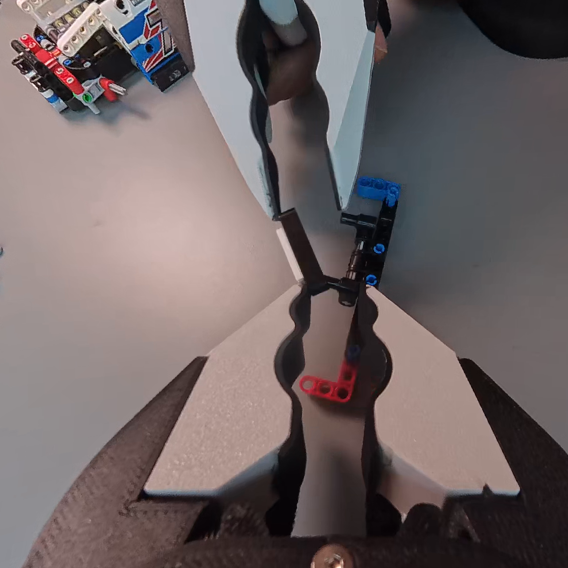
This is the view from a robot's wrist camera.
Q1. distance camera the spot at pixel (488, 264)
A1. 0.164 metres

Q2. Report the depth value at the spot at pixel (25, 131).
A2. 0.319 metres

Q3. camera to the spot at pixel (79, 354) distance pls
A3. 0.208 metres

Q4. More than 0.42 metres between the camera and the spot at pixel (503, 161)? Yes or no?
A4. no

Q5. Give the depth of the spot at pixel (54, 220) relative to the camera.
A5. 0.263 metres

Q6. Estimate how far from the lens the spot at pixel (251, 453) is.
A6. 0.068 metres

